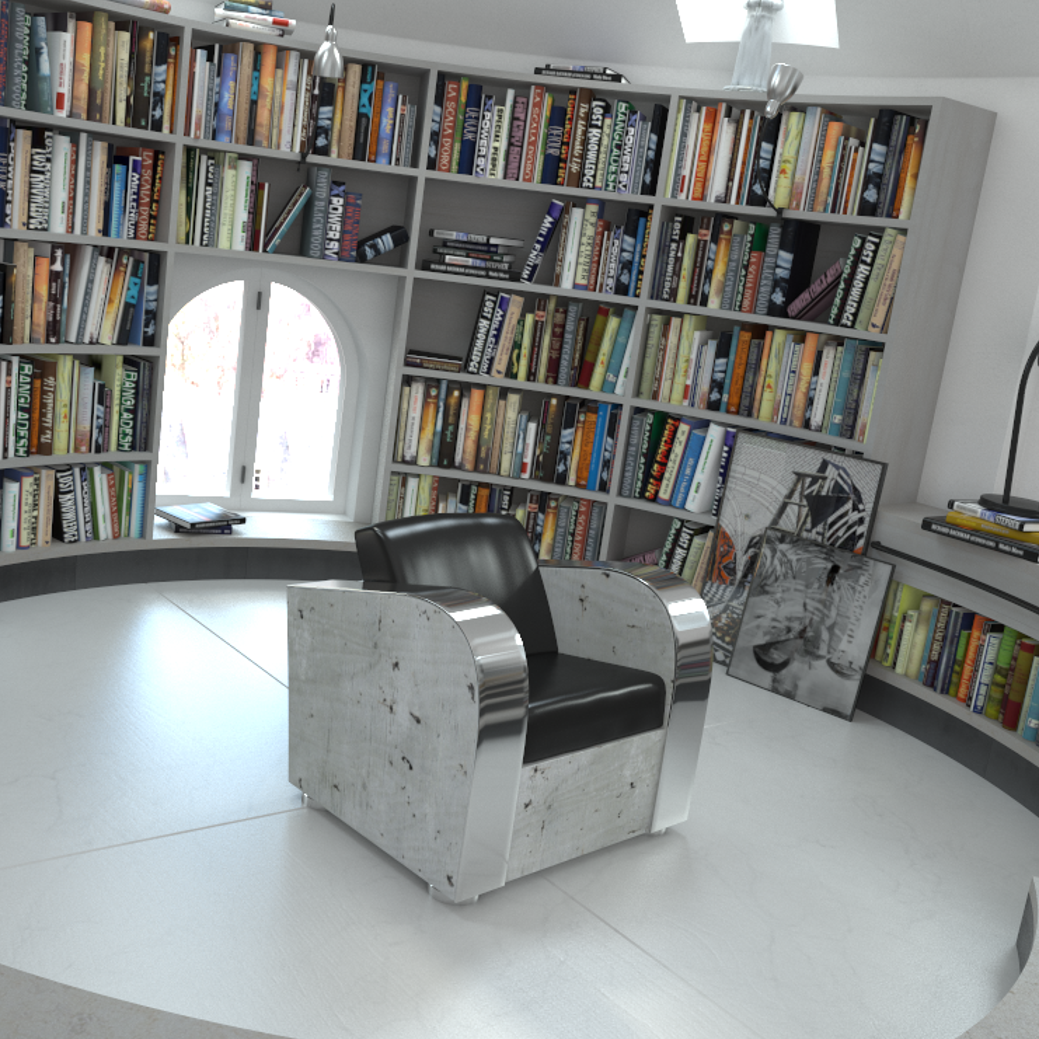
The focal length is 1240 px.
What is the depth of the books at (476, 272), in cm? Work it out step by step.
Opposite edges: (421, 264), (519, 277)
True size ≈ 40.0 cm
Size in pixels = sqrt((519 - 421)^2 + (277 - 264)^2) = 99 px
Distance from the camera = focal length * true size / size in pixels = 1240 * 40.0 / 99 = 501.0 cm
